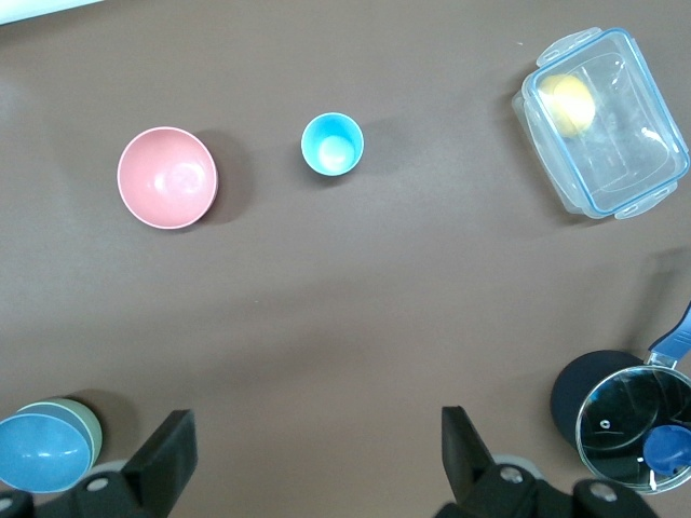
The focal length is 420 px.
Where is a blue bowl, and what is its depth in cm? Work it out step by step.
Pixel: (332, 139)
Endpoints: (301, 144), (363, 144)
Size in pixels = 363 - 301 = 62 px
Actual size ≈ 8.1 cm
Distance = focal length × actual size / size in pixels = 420 × 8.1 / 62 = 54.9 cm
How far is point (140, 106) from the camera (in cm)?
59.4
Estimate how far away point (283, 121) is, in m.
0.588
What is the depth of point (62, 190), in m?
0.612
